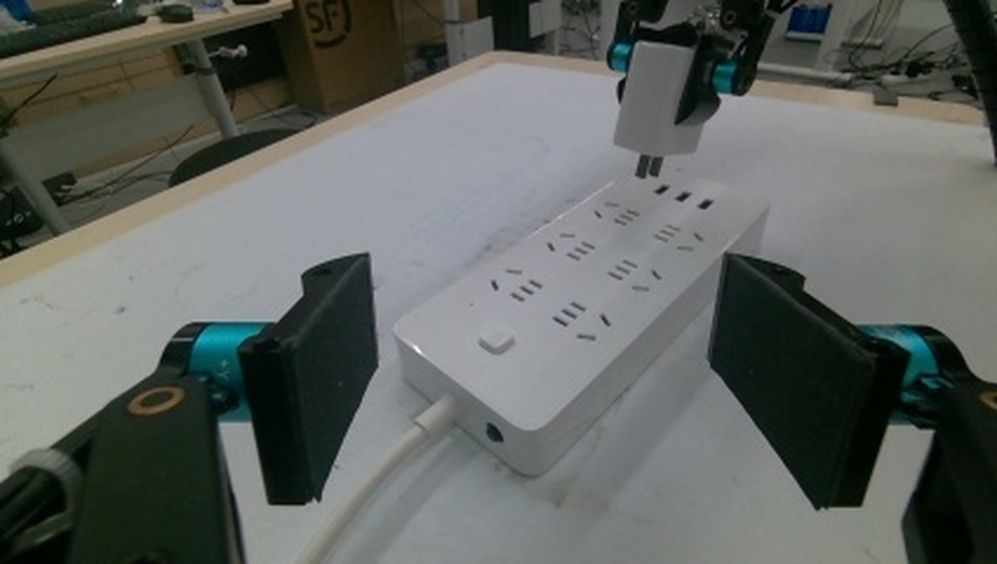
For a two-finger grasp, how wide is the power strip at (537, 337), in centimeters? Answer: Close to 8.9cm.
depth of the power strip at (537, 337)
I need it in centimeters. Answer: Depth: 21.7cm.
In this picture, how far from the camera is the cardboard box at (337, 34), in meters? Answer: About 2.370m from the camera.
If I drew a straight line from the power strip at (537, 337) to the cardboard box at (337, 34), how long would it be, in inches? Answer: 101.4in
